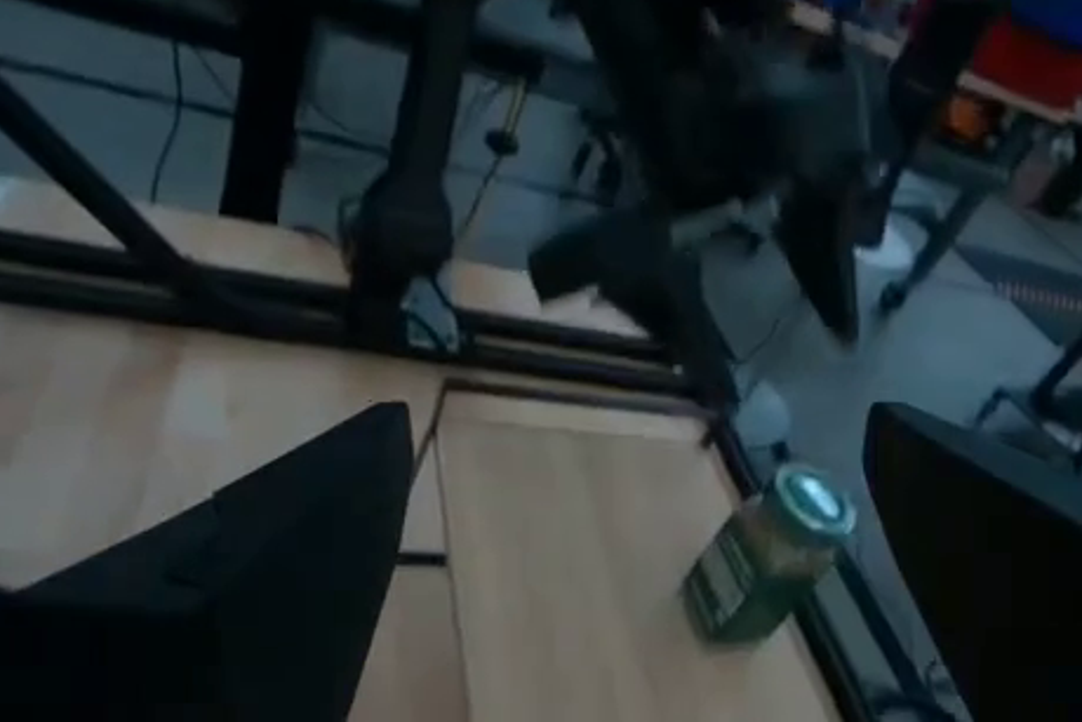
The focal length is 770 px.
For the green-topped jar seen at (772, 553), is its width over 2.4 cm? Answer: yes
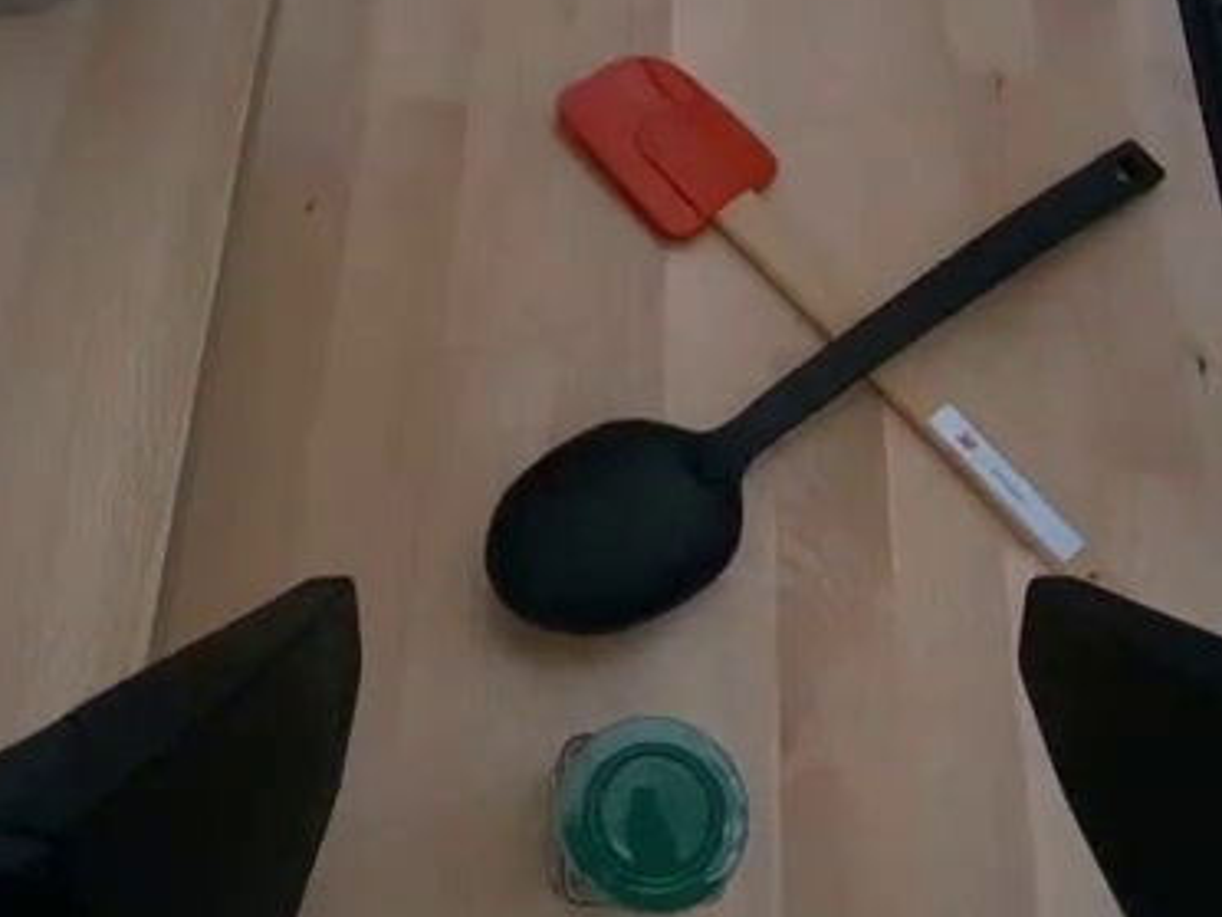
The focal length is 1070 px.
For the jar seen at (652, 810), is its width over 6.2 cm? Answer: no
